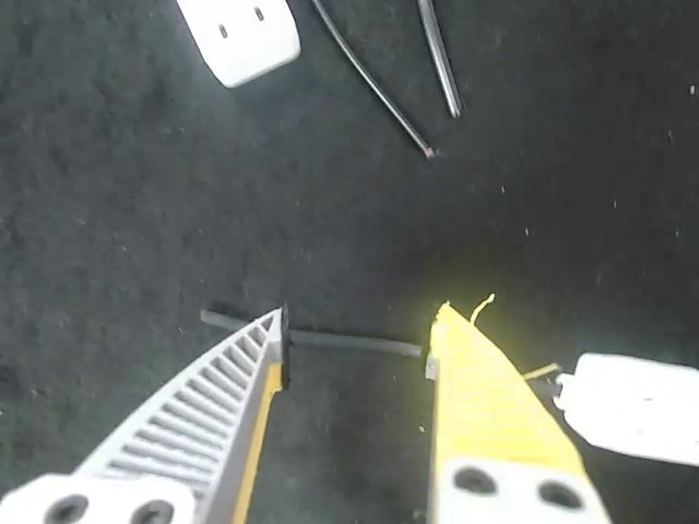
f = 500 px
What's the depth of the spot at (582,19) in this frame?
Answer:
16.7 cm
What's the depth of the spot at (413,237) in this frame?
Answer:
17.4 cm
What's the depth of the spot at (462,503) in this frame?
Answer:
7.0 cm
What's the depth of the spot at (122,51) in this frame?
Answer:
16.6 cm
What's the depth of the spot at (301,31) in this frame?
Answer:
16.7 cm
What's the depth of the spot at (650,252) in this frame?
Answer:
17.5 cm
